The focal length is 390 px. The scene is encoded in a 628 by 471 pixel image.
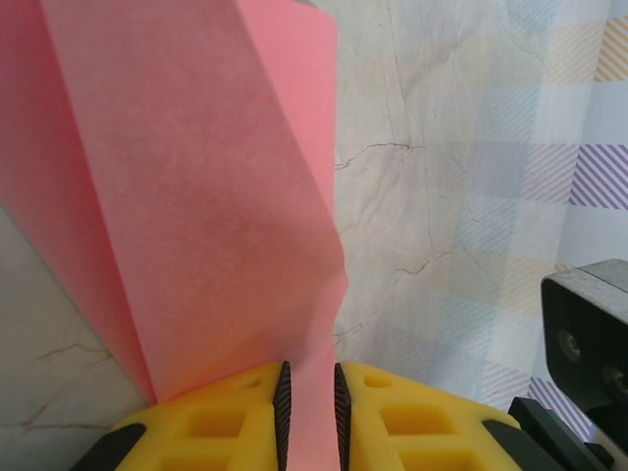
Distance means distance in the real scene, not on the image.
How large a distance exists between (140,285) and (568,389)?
131 millimetres

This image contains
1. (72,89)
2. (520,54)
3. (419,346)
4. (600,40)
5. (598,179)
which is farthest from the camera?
(598,179)

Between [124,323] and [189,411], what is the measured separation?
0.063 feet

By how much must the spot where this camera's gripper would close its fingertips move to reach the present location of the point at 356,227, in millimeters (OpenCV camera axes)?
(14, -38, 23)

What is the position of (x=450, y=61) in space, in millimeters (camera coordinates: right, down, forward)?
(55, -68, 148)

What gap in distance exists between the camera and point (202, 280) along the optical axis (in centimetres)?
7.5

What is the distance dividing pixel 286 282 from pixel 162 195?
0.126 feet

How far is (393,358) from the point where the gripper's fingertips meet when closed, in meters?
0.072

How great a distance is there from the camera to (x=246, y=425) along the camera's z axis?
0.063 m

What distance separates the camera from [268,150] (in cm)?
8.2

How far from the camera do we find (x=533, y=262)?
0.373m

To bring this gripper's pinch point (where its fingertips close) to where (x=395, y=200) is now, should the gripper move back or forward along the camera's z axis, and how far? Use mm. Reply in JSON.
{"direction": "forward", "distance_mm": 40}

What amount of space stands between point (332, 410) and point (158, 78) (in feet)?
0.344

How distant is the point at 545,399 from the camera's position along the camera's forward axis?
54.2cm

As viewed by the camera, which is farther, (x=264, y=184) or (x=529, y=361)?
(x=529, y=361)

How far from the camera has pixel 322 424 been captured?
0.118 meters

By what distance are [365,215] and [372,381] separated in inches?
2.13

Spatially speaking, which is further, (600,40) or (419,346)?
(600,40)

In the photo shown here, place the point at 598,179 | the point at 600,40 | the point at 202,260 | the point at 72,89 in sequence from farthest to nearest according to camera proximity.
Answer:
the point at 598,179 > the point at 600,40 > the point at 202,260 > the point at 72,89

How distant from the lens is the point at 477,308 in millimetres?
242

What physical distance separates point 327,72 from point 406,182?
5.7cm

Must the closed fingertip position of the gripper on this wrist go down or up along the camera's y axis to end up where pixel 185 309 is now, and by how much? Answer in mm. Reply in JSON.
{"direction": "up", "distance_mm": 21}

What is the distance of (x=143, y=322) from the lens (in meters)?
0.067

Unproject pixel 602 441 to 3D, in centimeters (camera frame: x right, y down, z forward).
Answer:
(9.7, 6.7, 12.5)

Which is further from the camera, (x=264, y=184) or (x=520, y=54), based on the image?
(x=520, y=54)

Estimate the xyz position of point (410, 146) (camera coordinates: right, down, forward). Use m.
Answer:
(0.036, -0.031, 0.134)

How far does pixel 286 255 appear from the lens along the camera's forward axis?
92mm
